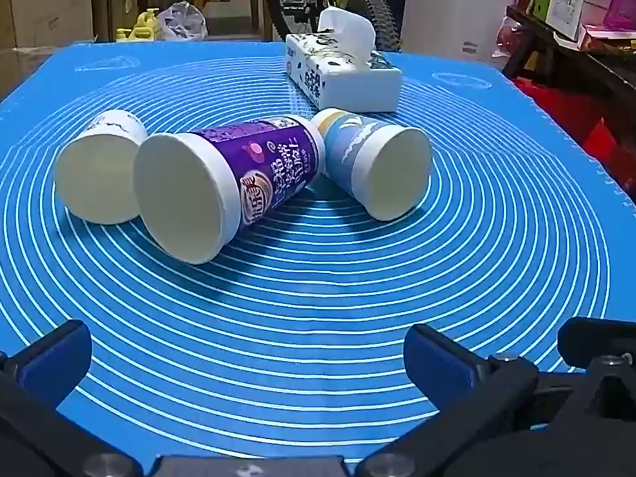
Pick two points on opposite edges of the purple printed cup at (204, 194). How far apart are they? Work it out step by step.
Real size ≈ 12.1 cm
Edge pixels: (138, 204), (312, 179)
Apparent size = √((312 − 138)² + (204 − 179)²) = 176 px
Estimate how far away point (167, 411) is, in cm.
21.4
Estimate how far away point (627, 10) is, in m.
0.742
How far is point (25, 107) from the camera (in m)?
0.495
